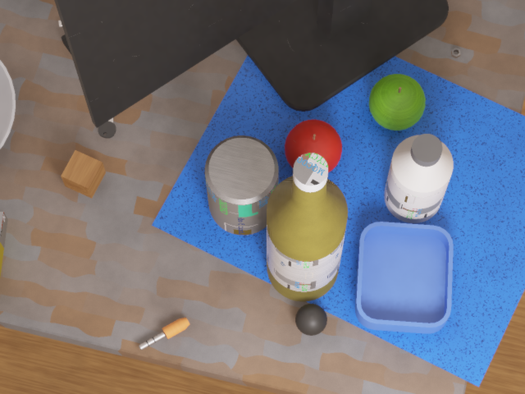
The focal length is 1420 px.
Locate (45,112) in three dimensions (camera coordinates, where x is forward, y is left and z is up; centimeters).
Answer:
(156.4, 23.8, 9.3)

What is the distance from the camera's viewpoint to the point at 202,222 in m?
1.521

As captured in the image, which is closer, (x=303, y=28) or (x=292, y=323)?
(x=292, y=323)

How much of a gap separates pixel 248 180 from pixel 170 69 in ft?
0.460

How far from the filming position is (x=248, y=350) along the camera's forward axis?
1477 mm

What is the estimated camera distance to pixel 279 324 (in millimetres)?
1486

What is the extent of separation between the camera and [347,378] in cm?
146.7

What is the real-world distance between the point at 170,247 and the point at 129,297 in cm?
6.9

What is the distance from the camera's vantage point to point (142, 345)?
1469 mm

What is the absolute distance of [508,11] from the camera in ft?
5.253

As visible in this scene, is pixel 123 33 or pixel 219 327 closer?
pixel 123 33

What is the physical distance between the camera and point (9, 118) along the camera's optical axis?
1526 mm

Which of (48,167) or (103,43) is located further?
(48,167)

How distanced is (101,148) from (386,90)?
315 mm

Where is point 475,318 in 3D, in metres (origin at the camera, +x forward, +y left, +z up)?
(1.486, -0.222, -0.126)

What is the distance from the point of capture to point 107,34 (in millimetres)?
1289

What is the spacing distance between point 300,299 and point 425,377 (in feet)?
0.497
